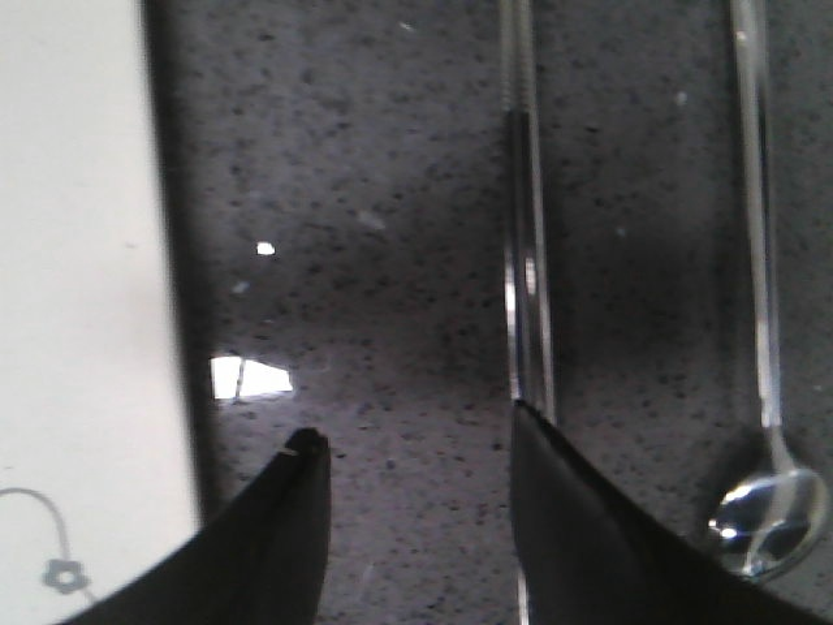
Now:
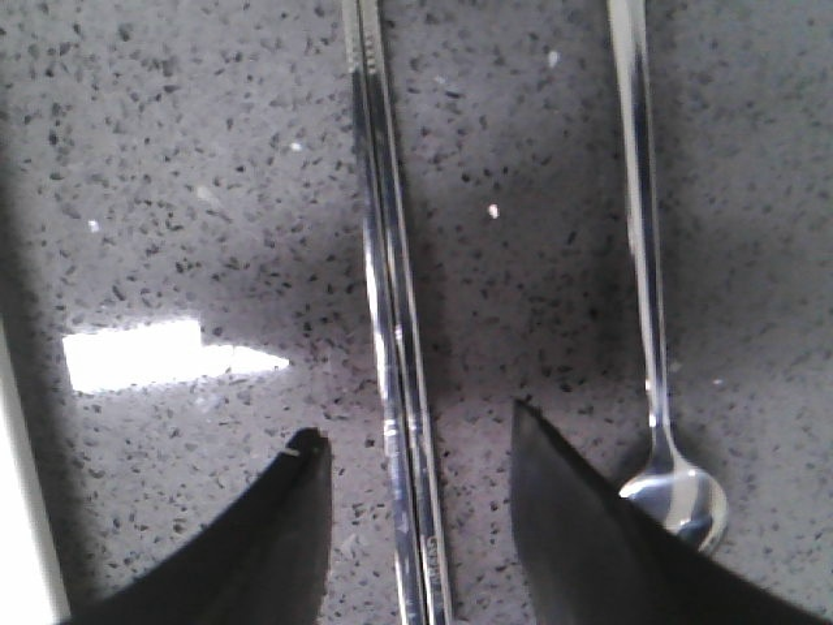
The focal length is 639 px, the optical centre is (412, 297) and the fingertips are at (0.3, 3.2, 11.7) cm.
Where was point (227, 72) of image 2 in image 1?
[394, 111]
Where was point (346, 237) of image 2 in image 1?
[488, 256]
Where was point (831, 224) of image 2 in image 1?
out of view
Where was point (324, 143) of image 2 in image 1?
[474, 173]
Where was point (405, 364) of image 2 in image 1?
[535, 372]
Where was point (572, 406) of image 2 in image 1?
[684, 412]
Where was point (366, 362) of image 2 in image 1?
[497, 371]
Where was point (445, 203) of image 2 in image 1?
[578, 225]
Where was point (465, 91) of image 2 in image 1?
[602, 127]
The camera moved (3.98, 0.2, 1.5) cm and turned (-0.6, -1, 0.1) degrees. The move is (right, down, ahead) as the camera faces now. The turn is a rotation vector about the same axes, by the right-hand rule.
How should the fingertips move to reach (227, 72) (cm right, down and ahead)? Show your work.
Same point in image 1: (394, 111)
Lens distortion: small
With the camera's turn undone = (394, 111) rotated by (0.6, 1, -0.1) degrees = (405, 104)
Disparity in x = 405 - 227 = 178 px
Pixels from centre = 405 - 412 = -7 px
Depth = (focal length * move right - pixels from centre * move ahead) / disparity = (639 * 3.98 - (-7) * 1.5) / 178 = (2543.22 - (-10.5)) / 178 = 2553.72 / 178 = 14.3 cm
Right of the camera = (x - centre x) * depth / focal length = (227 - 412) * 14.3 / 639 = -4.1 cm
Down from the camera = (y - centre y) * depth / focal length = (72 - 297) * 14.3 / 639 = -5.0 cm
From the fingertips = (right, down, depth) - fingertips = (-4.1, -5.0, 14.3) - (0.3, 3.2, 11.7) = (-4.4, -8.2, 2.6) cm
Between the fingers? no
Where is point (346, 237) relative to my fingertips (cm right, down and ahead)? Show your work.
Same point in image 1: (488, 256)
Lens distortion: small
With the camera's turn undone = (488, 256) rotated by (0.6, 1, -0.1) degrees = (499, 249)
Disparity in x = 499 - 346 = 153 px
Pixels from centre = 499 - 412 = 87 px
Depth = (focal length * move right - pixels from centre * move ahead) / disparity = (639 * 3.98 - 87 * 1.5) / 153 = (2543.22 - 130.5) / 153 = 2412.72 / 153 = 15.8 cm
Right of the camera = (x - centre x) * depth / focal length = (346 - 412) * 15.8 / 639 = -1.6 cm
Down from the camera = (y - centre y) * depth / focal length = (237 - 297) * 15.8 / 639 = -1.5 cm
From the fingertips = (right, down, depth) - fingertips = (-1.6, -1.5, 15.8) - (0.3, 3.2, 11.7) = (-1.9, -4.7, 4.1) cm
Between the fingers? no
